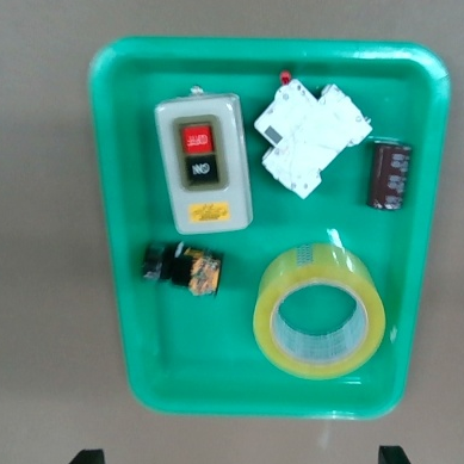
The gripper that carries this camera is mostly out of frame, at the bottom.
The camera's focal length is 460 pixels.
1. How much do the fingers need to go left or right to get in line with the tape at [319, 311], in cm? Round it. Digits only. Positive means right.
+5
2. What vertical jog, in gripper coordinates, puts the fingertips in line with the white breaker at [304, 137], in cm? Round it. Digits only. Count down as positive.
-15
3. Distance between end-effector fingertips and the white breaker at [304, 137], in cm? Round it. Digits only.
24
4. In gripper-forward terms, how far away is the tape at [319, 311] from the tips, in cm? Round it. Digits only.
28
